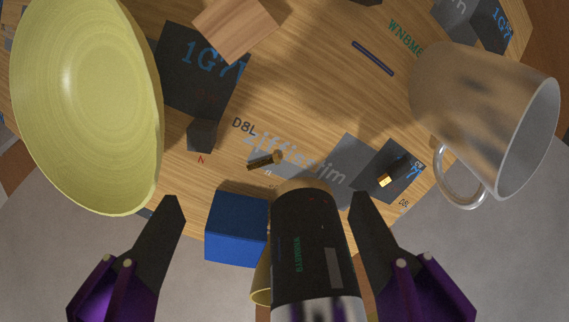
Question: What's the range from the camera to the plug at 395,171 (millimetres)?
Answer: About 181 millimetres from the camera.

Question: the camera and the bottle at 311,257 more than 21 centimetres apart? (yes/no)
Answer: no

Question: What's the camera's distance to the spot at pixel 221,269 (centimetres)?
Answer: Depth: 56 centimetres.

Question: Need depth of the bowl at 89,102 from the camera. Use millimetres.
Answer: Estimated at 130 millimetres.

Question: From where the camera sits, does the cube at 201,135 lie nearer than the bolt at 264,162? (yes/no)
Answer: yes

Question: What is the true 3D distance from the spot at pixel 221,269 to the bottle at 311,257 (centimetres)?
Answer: The distance is about 55 centimetres.

